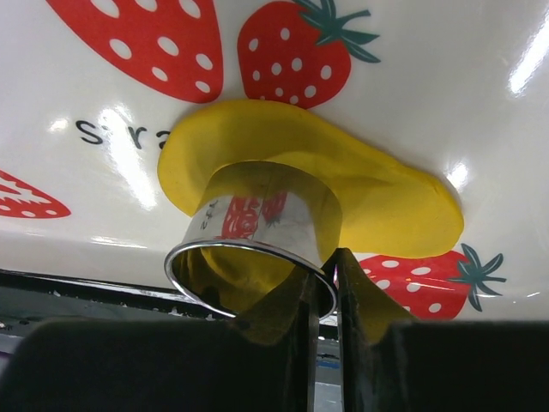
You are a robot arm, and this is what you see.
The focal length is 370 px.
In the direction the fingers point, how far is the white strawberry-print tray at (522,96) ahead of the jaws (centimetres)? 1.4 centimetres
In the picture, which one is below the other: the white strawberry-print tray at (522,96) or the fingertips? the fingertips
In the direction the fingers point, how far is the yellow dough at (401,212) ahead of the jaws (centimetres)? 1.2 centimetres
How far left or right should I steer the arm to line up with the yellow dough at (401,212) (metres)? right 0.029 metres
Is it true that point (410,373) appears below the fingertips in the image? yes
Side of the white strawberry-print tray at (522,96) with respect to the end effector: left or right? right
